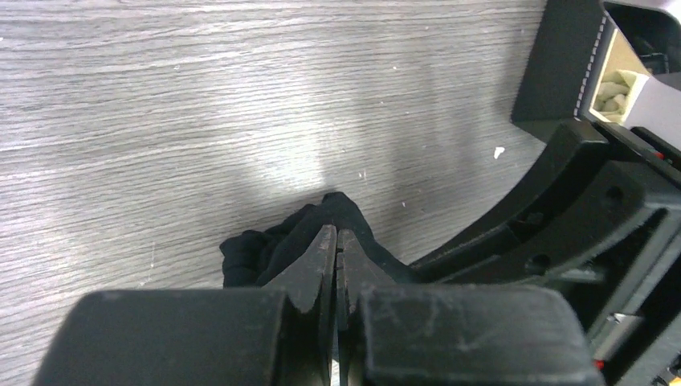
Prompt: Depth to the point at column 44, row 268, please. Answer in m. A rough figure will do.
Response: 0.14 metres.

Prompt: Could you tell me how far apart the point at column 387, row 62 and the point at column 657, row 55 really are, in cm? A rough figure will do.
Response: 11 centimetres.

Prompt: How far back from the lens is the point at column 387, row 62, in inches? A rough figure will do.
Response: 8 inches.

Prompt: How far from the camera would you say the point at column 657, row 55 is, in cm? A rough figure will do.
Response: 12 centimetres.

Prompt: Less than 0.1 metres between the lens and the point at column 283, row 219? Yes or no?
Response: No.

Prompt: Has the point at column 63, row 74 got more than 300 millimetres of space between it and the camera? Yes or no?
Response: No.

